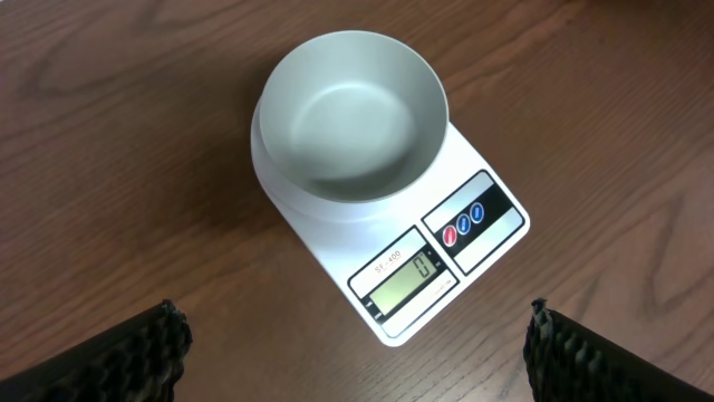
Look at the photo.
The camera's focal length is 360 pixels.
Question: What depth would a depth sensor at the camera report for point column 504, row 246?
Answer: Roughly 11.1 inches

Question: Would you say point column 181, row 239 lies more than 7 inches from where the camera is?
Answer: Yes

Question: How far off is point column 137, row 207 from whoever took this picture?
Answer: Roughly 11.5 inches

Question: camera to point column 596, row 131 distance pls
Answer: Roughly 12.8 inches

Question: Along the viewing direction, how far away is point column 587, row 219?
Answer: Roughly 11.9 inches

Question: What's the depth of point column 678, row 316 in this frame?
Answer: Roughly 11.3 inches

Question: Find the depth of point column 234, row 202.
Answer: Roughly 11.7 inches

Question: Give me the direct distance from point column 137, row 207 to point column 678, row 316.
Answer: Roughly 17.5 inches

